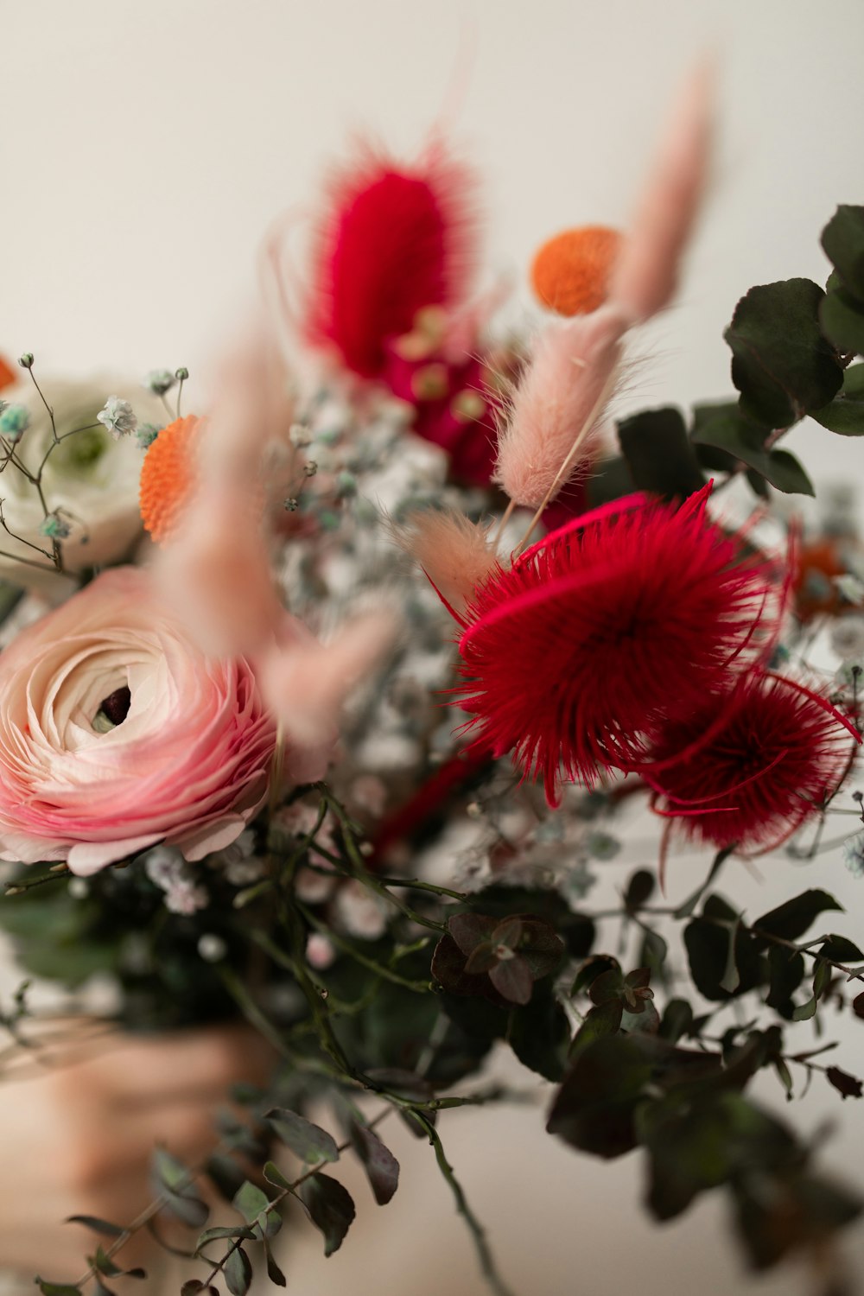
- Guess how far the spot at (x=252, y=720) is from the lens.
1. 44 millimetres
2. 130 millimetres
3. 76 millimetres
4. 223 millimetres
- 4. 223 millimetres
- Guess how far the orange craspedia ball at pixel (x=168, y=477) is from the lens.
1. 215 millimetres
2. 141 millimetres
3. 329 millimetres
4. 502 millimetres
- 1. 215 millimetres
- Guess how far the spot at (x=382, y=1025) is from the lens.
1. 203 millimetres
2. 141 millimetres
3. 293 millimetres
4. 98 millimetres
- 3. 293 millimetres
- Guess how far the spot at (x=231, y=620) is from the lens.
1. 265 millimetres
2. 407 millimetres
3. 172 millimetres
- 3. 172 millimetres
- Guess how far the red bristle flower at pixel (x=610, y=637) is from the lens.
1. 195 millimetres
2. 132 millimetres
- 1. 195 millimetres
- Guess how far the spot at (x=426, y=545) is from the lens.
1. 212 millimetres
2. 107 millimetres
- 1. 212 millimetres
